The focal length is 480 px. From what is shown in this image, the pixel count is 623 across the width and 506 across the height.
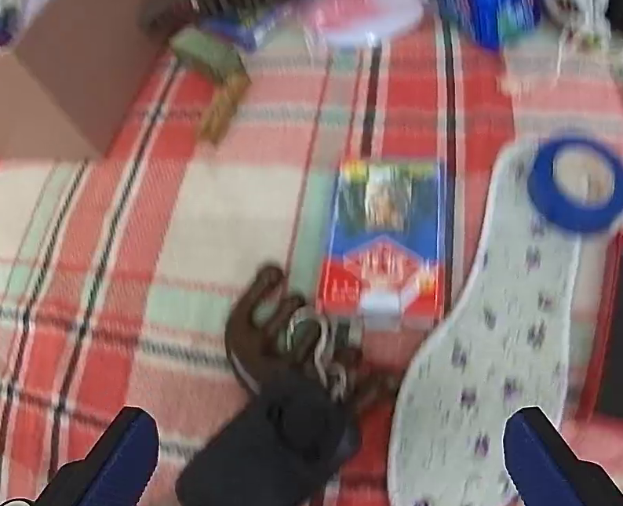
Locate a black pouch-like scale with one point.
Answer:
(270, 473)

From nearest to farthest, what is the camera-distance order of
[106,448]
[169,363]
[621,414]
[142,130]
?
[106,448] < [621,414] < [169,363] < [142,130]

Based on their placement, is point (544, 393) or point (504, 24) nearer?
point (544, 393)

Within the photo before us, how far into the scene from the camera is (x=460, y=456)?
19.8cm

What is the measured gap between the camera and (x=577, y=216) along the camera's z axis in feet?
0.719

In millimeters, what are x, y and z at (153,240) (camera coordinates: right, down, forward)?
(-92, -8, 274)

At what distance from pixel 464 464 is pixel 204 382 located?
0.425 feet

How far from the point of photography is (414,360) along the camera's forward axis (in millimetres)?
220

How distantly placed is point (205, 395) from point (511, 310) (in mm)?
155

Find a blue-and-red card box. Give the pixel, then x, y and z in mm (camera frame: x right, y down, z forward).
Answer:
[388, 245], at (37, -4, 238)

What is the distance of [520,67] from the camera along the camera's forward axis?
280mm

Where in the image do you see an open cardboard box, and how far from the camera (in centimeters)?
[38, 41], 22.3 centimeters

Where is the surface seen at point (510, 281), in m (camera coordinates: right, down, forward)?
(0.098, 0.013, 0.228)

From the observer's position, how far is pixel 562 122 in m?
0.256

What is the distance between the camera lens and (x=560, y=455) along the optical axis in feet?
0.265

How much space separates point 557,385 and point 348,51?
24.7cm

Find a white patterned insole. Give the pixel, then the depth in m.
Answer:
(482, 363), 0.215 m

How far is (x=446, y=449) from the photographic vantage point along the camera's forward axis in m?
0.201

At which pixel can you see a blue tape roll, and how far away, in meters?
[580, 187], 0.226 meters

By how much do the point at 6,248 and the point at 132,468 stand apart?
275mm

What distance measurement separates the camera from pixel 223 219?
27.3 centimetres

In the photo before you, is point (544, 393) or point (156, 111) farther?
point (156, 111)
